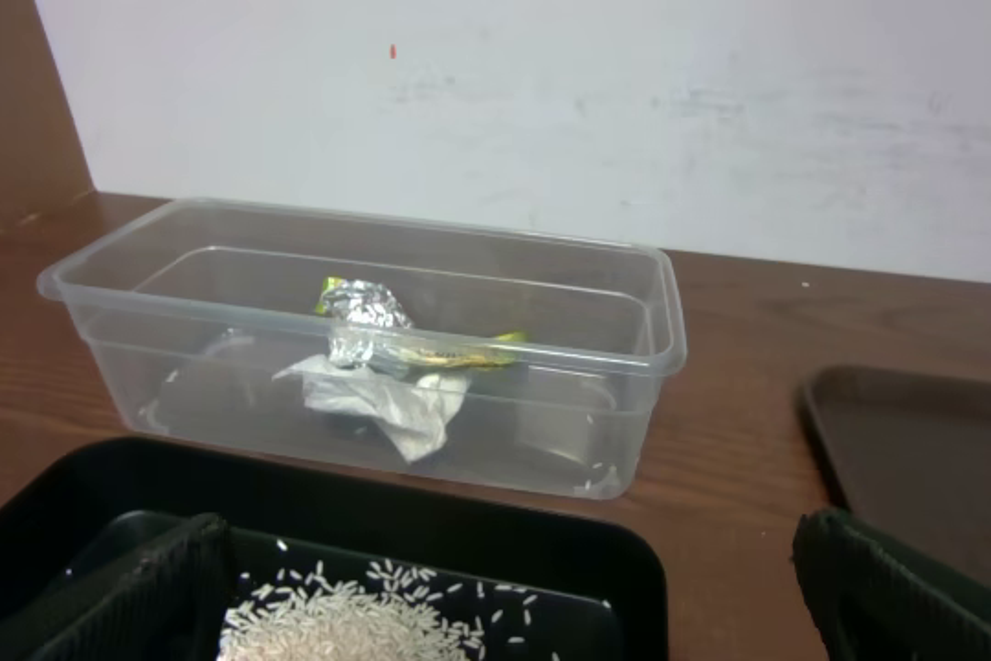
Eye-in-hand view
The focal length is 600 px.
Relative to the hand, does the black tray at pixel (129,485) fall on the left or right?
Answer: left
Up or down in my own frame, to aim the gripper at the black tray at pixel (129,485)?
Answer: down
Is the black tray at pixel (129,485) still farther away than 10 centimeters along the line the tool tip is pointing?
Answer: yes
